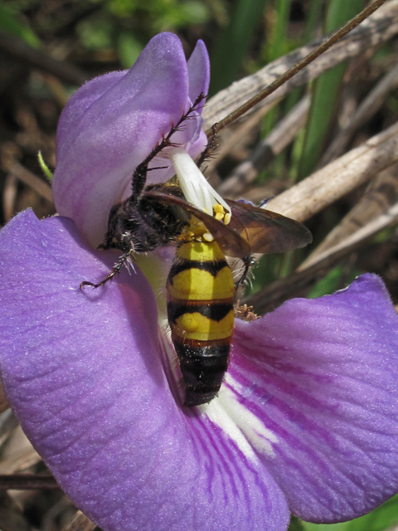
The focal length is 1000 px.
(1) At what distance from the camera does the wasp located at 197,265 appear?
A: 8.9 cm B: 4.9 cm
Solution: A
